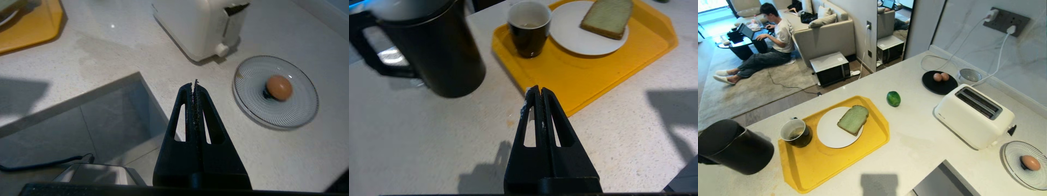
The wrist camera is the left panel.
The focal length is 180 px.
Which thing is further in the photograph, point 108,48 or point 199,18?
point 108,48

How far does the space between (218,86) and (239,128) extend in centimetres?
10.6

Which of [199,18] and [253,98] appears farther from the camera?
[253,98]

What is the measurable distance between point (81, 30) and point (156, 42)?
0.19 m

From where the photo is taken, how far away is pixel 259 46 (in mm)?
471

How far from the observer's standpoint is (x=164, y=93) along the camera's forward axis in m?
0.38

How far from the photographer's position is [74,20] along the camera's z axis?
0.46 m

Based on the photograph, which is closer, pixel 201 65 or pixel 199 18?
pixel 199 18

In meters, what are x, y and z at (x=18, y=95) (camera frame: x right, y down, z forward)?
(-0.314, -0.003, 0.345)

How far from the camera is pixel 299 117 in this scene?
1.182 feet

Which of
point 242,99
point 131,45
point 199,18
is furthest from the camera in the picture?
point 131,45

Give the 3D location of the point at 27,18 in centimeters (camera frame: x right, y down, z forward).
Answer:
(-38.0, -20.2, 44.7)

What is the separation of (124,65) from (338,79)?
20.69 inches

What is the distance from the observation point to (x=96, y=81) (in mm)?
375

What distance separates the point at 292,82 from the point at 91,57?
46.6 cm

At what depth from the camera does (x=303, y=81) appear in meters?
0.40

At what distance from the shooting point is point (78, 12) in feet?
1.55

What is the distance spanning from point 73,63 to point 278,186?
47.9cm

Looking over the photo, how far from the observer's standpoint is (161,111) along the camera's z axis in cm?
36.5

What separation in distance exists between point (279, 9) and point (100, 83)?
0.59 m

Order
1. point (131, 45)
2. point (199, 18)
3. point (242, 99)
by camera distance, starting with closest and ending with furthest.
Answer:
point (199, 18) < point (242, 99) < point (131, 45)

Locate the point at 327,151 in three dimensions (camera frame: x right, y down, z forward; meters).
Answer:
(0.298, 0.106, 0.343)

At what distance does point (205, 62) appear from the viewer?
0.43 m
